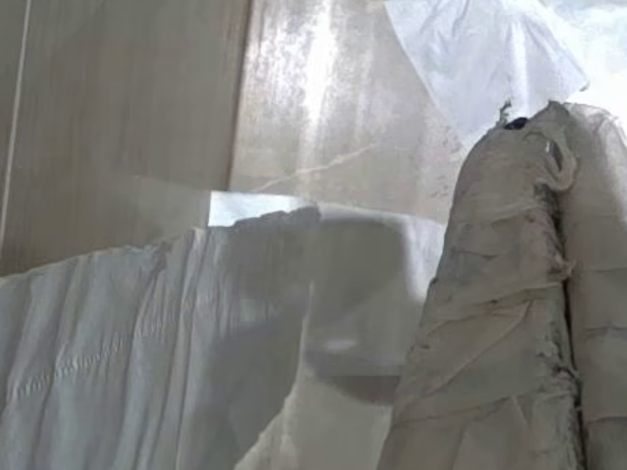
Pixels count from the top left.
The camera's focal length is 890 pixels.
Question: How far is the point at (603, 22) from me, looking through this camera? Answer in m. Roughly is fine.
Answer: 0.55 m

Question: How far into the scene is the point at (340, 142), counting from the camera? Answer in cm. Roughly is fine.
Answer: 58 cm

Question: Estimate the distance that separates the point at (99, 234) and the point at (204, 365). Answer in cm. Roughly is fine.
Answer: 17 cm

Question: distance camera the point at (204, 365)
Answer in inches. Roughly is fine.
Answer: 11 in

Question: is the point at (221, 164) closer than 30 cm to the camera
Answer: no

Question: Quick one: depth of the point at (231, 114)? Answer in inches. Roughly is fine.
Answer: 23 in

